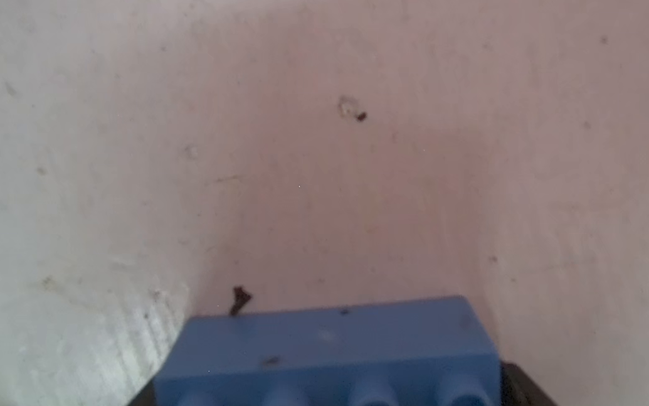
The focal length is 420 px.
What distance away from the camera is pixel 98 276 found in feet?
0.321

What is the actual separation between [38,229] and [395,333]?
0.079 m

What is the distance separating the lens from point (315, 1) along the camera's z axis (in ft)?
0.265

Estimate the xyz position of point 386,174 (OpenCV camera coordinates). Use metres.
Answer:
(0.013, -0.006, 0.091)

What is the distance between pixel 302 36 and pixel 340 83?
0.038ft

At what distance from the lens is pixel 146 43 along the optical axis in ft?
0.272

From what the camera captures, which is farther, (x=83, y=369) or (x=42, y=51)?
(x=83, y=369)

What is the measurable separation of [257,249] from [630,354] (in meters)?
0.090

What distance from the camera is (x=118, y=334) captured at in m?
0.102

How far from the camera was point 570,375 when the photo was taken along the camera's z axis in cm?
10.4

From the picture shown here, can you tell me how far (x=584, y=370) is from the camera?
103 mm

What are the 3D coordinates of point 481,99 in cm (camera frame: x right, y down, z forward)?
(3.3, -2.1, 8.6)

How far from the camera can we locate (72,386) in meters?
0.105

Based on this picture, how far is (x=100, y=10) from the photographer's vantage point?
81mm

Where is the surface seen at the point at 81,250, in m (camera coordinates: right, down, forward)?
(-0.053, 0.009, 0.096)

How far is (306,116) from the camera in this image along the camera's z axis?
0.087 meters

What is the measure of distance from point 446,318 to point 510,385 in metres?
0.017

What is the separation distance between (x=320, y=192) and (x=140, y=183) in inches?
1.51

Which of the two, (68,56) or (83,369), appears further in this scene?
(83,369)

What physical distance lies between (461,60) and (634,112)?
3.9cm
